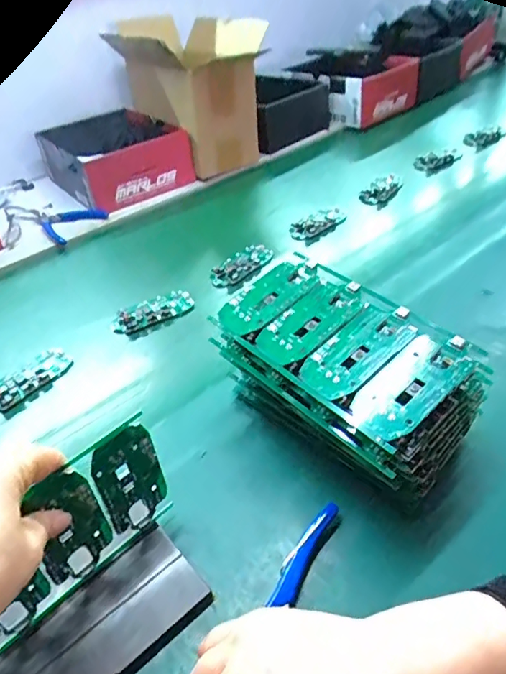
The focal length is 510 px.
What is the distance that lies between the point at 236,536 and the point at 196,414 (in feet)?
0.427

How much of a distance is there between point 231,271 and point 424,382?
0.348 metres

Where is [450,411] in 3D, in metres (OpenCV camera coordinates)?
(0.140, 0.053, 0.363)

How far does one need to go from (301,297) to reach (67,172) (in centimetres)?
56.8

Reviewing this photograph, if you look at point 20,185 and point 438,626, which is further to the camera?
point 20,185

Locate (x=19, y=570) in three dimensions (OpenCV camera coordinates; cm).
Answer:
(-10.9, 10.9, 23.9)

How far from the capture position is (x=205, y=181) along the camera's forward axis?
2.846 ft

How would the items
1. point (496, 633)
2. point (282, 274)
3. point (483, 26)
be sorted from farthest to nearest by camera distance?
point (483, 26) → point (282, 274) → point (496, 633)

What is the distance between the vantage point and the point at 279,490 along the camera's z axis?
1.367 feet

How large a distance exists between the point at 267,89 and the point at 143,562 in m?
0.952

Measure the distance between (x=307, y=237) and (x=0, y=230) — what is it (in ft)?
1.552

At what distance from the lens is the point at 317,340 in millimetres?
399

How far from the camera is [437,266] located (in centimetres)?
68.1

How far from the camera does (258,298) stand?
438 mm

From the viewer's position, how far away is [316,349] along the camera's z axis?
1.291 ft

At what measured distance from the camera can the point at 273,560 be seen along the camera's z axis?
1.207ft

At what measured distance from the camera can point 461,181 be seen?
54.44 inches

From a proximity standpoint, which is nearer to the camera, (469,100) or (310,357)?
(310,357)

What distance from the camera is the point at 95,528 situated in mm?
345

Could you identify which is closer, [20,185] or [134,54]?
[134,54]

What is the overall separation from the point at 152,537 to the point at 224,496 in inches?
2.50

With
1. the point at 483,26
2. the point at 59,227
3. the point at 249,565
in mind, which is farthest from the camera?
the point at 483,26

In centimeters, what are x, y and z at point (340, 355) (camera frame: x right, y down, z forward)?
(6.5, 1.4, 38.3)
